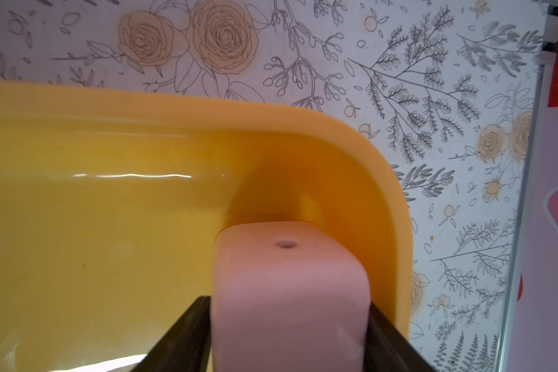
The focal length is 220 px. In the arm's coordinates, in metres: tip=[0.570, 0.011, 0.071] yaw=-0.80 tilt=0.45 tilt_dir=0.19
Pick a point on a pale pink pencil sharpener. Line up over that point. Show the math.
Pale pink pencil sharpener: at (288, 293)
Where the gripper would land: (280, 311)
Error right in the image ≈ -0.005 m (as if seen from straight overhead; perspective puts the point's pixel right of the landing spot)
Error up in the image ≈ 0.023 m
Image right, in the arm's axes = (cos(yaw), sin(yaw)) = (cos(-0.80), sin(-0.80)) = (0.697, -0.717)
Image up, in the arm's axes = (-sin(yaw), cos(yaw)) = (0.717, 0.697)
Move = error right × image right + error up × image up = -0.005 × (0.697, -0.717) + 0.023 × (0.717, 0.697) = (0.013, 0.020) m
New position = tip + move = (0.570, 0.011) + (0.013, 0.020) = (0.583, 0.031) m
Length of the move = √(0.013² + 0.020²) = 0.024 m
Already lined up (within 0.02 m)? 0.024 ≥ 0.02, so no
